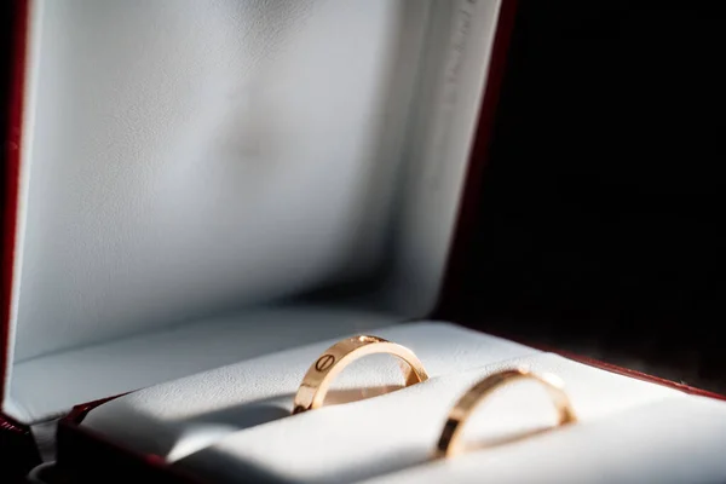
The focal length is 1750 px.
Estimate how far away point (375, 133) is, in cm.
36.1
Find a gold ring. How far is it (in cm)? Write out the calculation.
Pixel: (487, 390)
Opposite edges: (444, 425), (562, 382)
Span in pixels = sqrt((562 - 444)**2 + (425 - 382)**2) = 126 px
True span ~ 1.9 cm
Distance = focal length * true span / span in pixels = 1750 * 1.9 / 126 = 26.4 cm
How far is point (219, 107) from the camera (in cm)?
32.8
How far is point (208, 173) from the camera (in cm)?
33.4
